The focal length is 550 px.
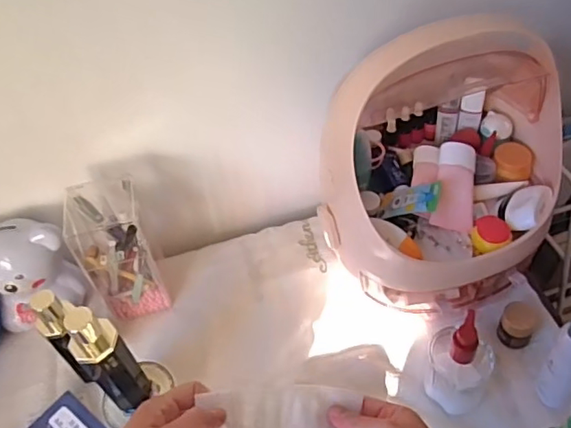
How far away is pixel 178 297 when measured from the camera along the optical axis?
86.3 cm

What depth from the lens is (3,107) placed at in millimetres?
1241

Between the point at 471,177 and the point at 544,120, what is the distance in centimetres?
11.4

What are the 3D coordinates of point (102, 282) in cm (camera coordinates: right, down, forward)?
(-26.0, 9.5, 80.6)

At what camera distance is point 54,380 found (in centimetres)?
78.3

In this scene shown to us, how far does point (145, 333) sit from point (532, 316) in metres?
0.530

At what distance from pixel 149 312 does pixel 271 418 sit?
413 millimetres

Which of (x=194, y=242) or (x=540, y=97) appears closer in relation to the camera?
(x=540, y=97)

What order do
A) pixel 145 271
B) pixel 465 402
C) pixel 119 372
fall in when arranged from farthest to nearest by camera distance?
pixel 145 271, pixel 465 402, pixel 119 372

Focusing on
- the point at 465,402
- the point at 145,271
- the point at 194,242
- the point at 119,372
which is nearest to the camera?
the point at 119,372

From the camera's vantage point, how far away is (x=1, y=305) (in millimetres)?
819

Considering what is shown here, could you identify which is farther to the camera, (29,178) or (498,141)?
(29,178)

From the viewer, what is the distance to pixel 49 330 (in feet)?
2.216

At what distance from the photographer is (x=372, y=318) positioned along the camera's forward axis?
0.786 meters

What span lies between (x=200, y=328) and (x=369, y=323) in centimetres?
24.4

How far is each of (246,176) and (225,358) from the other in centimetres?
28.6

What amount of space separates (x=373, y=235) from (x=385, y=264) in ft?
0.155

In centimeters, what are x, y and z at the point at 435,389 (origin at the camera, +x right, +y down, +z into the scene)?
(19.0, 22.1, 70.8)

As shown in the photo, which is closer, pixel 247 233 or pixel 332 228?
pixel 332 228

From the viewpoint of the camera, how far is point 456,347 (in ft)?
2.029

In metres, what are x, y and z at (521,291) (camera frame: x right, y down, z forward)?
(0.333, 0.109, 0.776)

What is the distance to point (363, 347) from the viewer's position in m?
0.756

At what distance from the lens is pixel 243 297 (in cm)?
84.9
